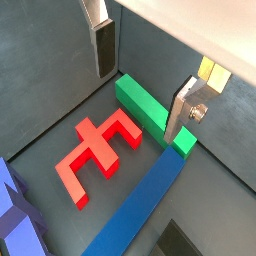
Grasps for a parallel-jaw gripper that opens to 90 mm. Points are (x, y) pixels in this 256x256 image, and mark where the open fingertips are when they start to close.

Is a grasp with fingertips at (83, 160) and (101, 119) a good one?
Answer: No

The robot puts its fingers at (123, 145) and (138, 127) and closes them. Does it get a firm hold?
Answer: Yes

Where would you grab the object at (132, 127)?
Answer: [[75, 132], [111, 144]]

